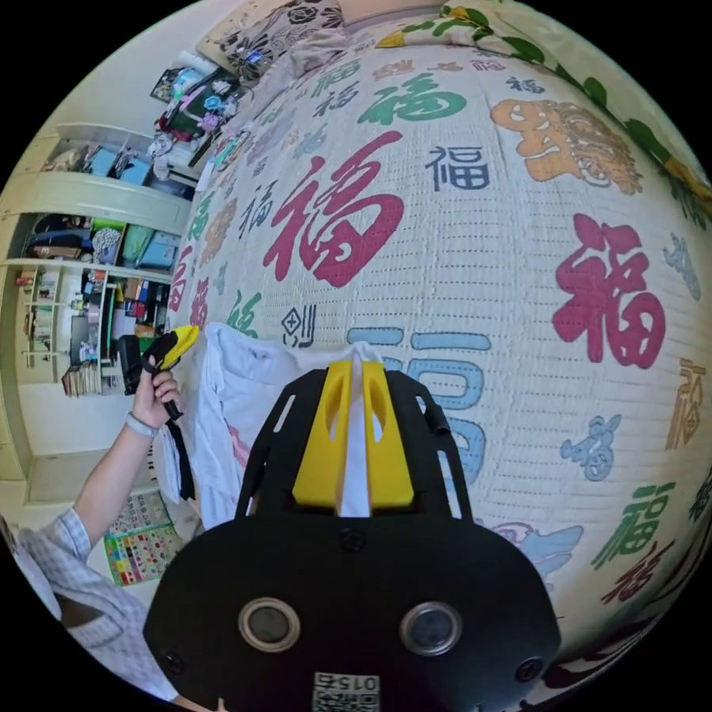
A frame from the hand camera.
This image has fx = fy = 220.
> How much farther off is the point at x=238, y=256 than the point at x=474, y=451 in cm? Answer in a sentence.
The gap is 17.6 centimeters.
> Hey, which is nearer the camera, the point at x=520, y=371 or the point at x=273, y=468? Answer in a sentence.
The point at x=273, y=468 is nearer.
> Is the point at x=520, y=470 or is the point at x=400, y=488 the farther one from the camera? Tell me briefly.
Looks like the point at x=520, y=470.
